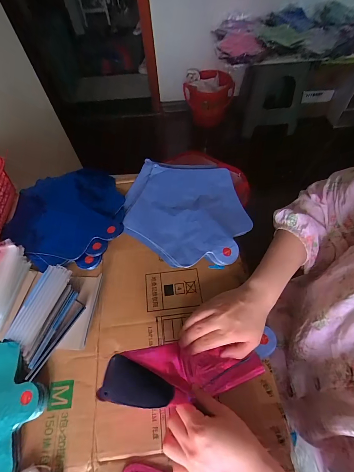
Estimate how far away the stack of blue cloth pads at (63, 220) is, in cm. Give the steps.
Edge pixels: (2, 229), (123, 229)
Actual span ≈ 24.0 cm
Apparent span = 123 - 2 = 121 px
Focal length ≈ 240 px
Distance from the camera = focal length × actual span / apparent span = 240 × 24.0 / 121 = 47.6 cm
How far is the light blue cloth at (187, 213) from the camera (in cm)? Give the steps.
Edge pixels: (122, 221), (252, 221)
Actual span ≈ 26.0 cm
Apparent span = 252 - 122 = 130 px
Distance from the camera = focal length × actual span / apparent span = 240 × 26.0 / 130 = 48.0 cm
